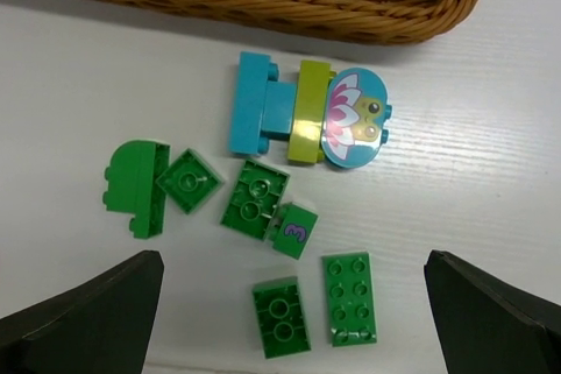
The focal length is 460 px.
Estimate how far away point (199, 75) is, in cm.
31.8
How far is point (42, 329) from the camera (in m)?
0.085
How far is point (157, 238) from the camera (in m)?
0.323
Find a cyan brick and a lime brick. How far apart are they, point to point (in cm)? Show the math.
Cyan brick: at (257, 120), depth ≈ 28.8 cm
Lime brick: at (310, 112), depth ≈ 28.8 cm
Gap in the image plane ≈ 3.3 cm
Depth gap = 28.8 - 28.8 = 0.0 cm
Straight-line distance = sqrt(gap in the image plane^2 + depth gap^2) = sqrt(3.3^2 + 0.0^2) = 3.3 cm
